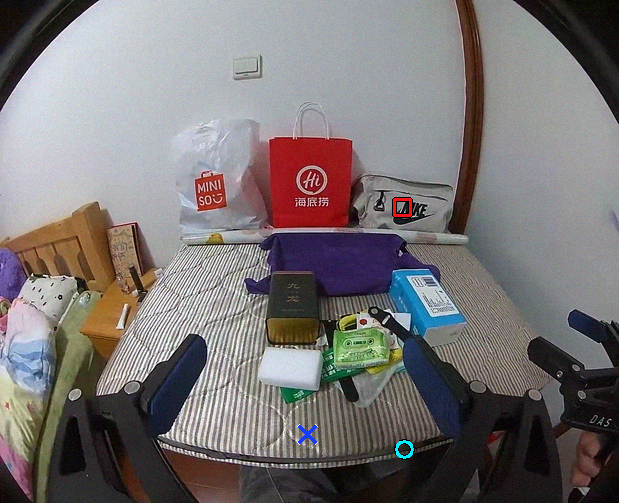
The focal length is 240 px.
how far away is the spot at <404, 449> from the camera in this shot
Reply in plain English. It's about 22.9 centimeters away.
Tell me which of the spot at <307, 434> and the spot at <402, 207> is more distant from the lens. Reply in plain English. That would be the spot at <402, 207>.
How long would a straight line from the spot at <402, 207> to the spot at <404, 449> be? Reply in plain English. Looks like 61.4 centimeters.
